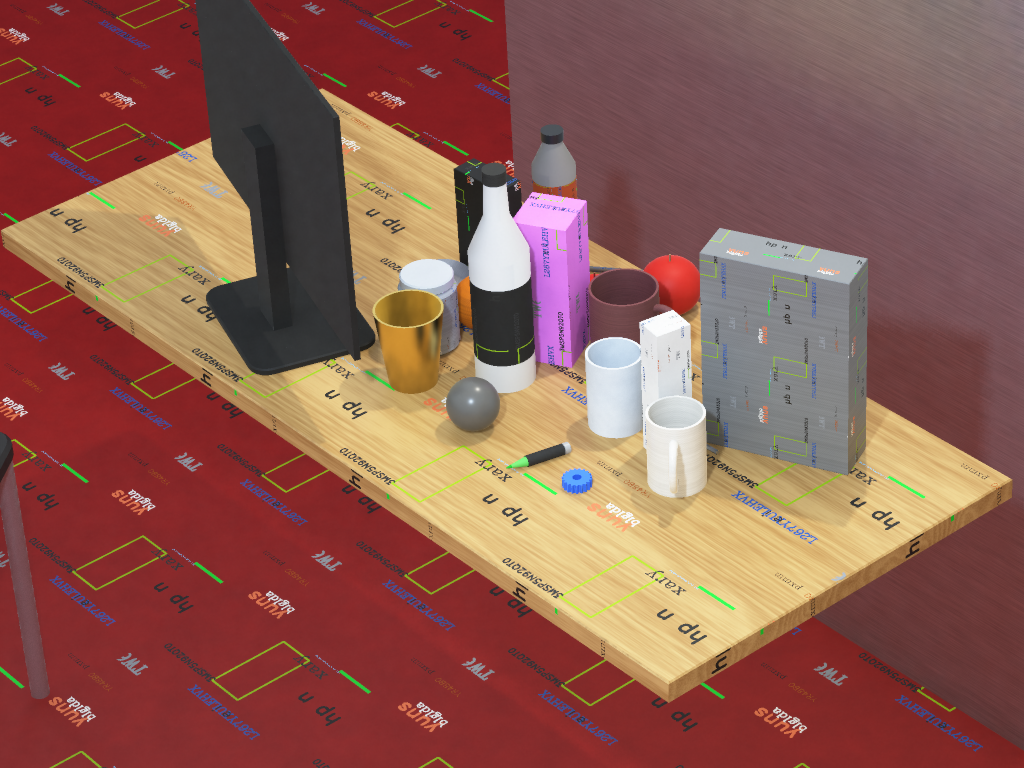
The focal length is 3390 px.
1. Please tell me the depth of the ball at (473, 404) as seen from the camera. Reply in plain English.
Looks like 13.5 ft.
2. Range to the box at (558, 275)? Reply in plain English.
Roughly 13.7 ft.
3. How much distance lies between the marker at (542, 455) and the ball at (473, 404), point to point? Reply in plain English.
Close to 0.4 ft.
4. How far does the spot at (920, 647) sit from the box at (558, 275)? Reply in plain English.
Around 3.4 ft.
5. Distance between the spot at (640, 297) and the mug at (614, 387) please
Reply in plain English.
They're about 0.7 ft apart.
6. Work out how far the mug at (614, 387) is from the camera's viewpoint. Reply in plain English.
13.4 ft or so.
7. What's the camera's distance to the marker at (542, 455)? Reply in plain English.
Somewhere near 13.4 ft.
